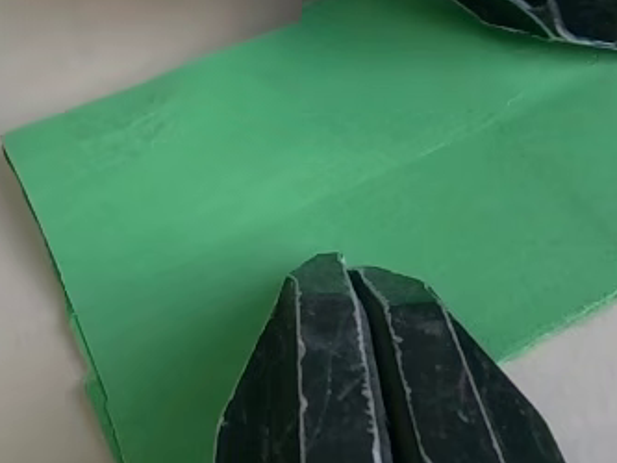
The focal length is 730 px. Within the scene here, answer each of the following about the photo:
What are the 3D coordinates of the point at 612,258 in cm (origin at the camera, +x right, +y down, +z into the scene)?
(4.4, 0.4, 10.5)

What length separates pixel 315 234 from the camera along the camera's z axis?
0.388 feet

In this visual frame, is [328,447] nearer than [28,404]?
Yes

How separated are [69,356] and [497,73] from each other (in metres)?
0.086

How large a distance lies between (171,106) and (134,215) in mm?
25

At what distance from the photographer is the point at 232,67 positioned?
0.449ft

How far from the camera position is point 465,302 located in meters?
0.106

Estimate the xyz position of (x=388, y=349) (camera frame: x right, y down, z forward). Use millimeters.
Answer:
(8, 12, 72)

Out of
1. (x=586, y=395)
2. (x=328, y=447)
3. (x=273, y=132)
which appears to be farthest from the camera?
(x=273, y=132)

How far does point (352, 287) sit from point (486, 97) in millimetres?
58

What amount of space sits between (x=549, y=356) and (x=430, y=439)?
0.045 metres

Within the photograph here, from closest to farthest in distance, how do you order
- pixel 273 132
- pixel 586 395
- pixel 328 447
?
pixel 328 447
pixel 586 395
pixel 273 132

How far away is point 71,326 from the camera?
11.0 centimetres

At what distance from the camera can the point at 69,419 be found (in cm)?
10.0

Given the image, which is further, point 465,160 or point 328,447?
point 465,160

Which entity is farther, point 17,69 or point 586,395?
point 17,69

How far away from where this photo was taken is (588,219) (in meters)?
0.109

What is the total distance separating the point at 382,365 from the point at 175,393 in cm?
4.0

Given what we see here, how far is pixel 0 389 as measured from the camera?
0.338 feet

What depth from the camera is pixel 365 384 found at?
0.069 meters

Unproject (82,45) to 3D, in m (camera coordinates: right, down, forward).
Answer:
(-0.045, -0.037, 0.142)

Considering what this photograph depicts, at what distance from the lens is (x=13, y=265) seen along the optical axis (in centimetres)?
11.5

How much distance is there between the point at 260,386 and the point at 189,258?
0.156 ft
